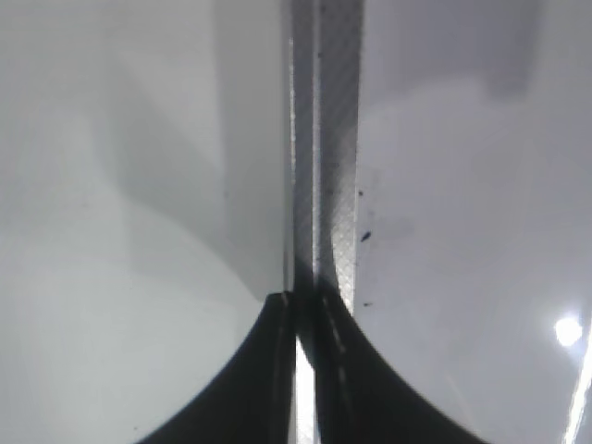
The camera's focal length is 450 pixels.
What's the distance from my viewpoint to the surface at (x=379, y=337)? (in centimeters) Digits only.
13
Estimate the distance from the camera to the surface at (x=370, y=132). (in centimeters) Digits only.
11
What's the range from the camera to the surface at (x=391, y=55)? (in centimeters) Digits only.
10
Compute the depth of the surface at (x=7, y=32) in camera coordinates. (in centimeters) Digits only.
10
